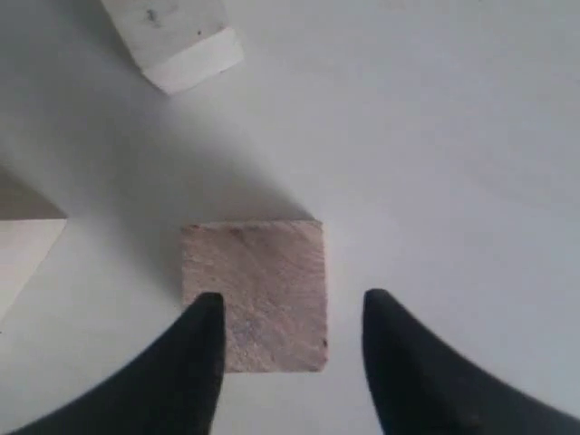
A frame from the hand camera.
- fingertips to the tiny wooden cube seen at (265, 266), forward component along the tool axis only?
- approx. 0.032 metres
